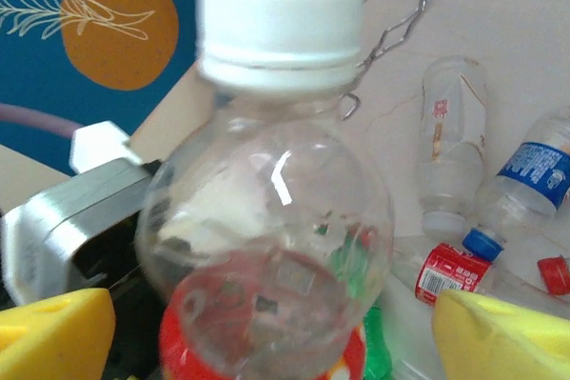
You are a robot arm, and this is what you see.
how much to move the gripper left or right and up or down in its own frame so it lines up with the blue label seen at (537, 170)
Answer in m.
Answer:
Right: 0.232 m, then down: 0.070 m.
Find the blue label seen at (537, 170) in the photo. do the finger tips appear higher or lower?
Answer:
Lower.
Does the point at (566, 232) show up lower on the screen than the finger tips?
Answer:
No.
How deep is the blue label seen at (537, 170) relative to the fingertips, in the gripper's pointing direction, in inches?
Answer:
Roughly 8.9 in.
